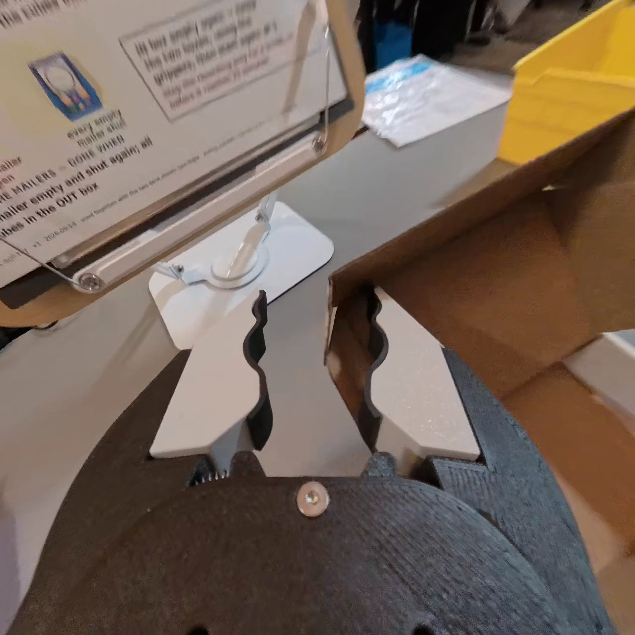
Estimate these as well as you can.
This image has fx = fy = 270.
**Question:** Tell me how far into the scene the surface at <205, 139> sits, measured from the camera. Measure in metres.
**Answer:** Approximately 0.181 metres.

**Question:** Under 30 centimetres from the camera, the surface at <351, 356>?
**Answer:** Yes.

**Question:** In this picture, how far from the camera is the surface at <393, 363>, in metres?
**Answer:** Approximately 0.087 metres.

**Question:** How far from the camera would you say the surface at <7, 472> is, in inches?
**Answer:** Approximately 10.5 inches.

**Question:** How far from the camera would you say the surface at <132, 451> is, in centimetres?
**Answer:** Approximately 6.2 centimetres.

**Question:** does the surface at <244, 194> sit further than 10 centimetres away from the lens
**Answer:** Yes.

